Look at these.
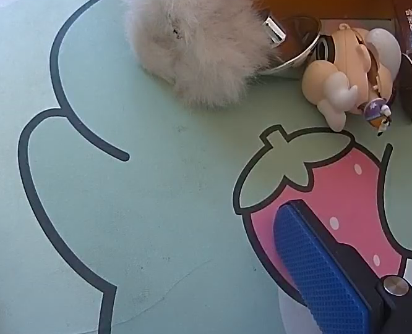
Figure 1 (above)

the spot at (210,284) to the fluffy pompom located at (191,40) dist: 73 mm
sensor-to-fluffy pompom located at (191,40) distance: 112 mm
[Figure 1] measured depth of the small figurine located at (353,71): 126 mm
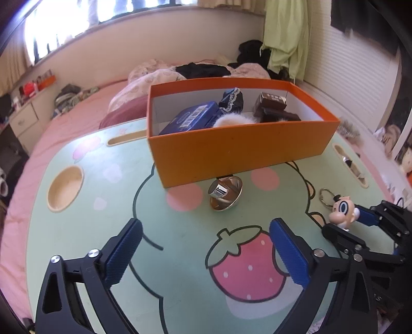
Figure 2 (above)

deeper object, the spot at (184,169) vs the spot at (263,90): the spot at (263,90)
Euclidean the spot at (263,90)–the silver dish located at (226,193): 191 mm
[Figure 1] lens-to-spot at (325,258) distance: 92 mm
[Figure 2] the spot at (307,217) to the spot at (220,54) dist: 1350 mm
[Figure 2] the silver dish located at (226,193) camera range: 137 mm
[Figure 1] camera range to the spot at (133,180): 120 mm
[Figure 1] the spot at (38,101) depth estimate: 126 mm
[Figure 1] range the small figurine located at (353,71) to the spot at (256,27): 38 mm
